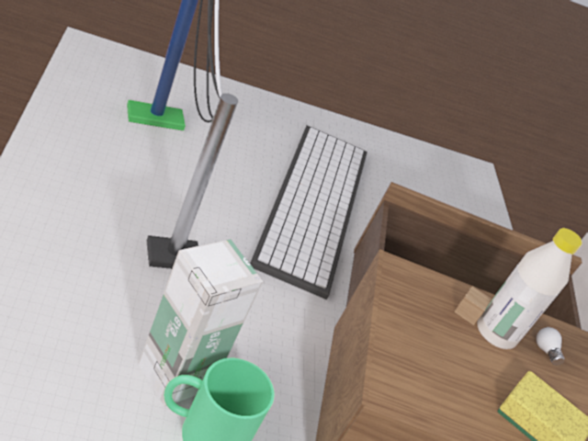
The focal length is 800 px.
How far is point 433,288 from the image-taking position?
41.75 inches

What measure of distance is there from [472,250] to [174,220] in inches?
18.53

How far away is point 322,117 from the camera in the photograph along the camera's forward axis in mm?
1619

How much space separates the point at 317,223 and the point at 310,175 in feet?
0.42

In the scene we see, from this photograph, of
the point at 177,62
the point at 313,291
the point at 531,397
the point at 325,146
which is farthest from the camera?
the point at 325,146

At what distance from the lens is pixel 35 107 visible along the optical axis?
1.32 m

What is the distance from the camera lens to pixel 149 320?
1071mm

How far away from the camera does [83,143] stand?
4.246 feet

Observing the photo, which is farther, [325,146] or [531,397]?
[325,146]

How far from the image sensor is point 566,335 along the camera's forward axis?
42.77 inches

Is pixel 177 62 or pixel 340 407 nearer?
pixel 340 407

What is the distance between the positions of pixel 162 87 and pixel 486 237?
59.3cm

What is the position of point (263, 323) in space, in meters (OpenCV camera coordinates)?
(-0.044, 0.147, 1.139)

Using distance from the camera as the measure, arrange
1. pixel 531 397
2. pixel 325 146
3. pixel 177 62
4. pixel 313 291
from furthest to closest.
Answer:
pixel 325 146 > pixel 177 62 > pixel 313 291 > pixel 531 397

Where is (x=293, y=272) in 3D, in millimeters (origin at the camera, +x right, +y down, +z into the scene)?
(-1, 79, 1217)

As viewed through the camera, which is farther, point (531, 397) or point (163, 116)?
point (163, 116)

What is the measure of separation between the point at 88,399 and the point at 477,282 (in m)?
0.66

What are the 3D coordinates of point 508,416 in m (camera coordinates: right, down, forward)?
(0.248, 0.227, 0.925)

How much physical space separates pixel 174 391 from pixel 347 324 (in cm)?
26.3

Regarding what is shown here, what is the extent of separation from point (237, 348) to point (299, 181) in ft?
1.33

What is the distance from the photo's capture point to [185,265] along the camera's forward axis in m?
0.88

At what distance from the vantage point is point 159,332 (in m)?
0.95

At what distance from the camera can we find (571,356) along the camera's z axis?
1.06m
